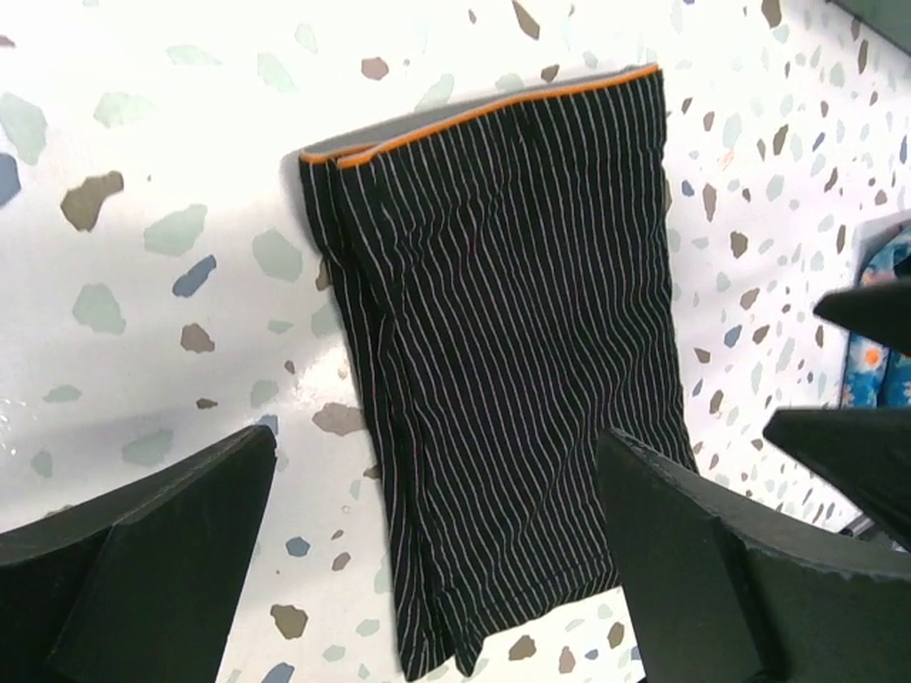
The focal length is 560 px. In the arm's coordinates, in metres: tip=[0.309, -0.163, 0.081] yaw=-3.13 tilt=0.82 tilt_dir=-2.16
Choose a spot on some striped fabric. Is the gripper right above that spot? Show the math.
Striped fabric: at (491, 241)
Spot straight below the gripper: (341, 380)
Offset right in the image: about 0.062 m
Offset up in the image: about 0.051 m
Image right, in the arm's axes = (cos(yaw), sin(yaw)) = (cos(-3.13), sin(-3.13)) = (-1.000, -0.012)
Image up, in the arm's axes = (-sin(yaw), cos(yaw)) = (0.012, -1.000)
Move = offset right * image right + offset up * image up = 0.062 * (-1.000, -0.012) + 0.051 * (0.012, -1.000) = (-0.061, -0.052) m
New position = tip + move = (0.309, -0.163) + (-0.061, -0.052) = (0.248, -0.215) m
Length of the move = sqrt((-0.061)^2 + (-0.052)^2) = 0.080 m
Lined up (within 0.02 m)? 0.080 >= 0.02, so no
